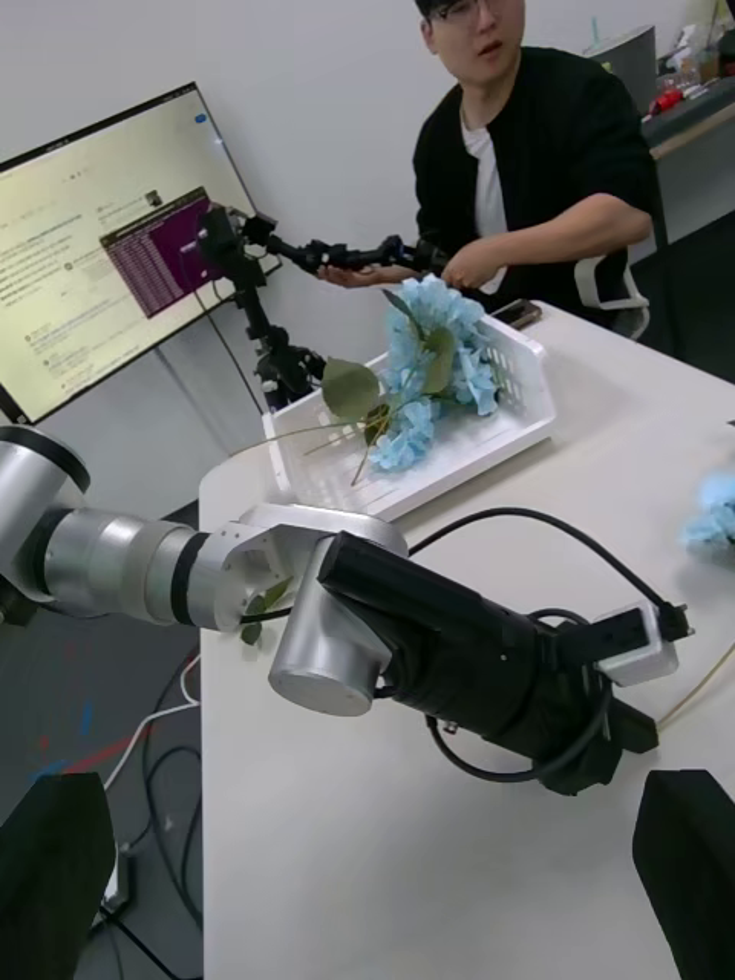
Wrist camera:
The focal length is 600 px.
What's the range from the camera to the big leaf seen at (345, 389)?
36.6 inches.

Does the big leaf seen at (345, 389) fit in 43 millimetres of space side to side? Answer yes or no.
No.

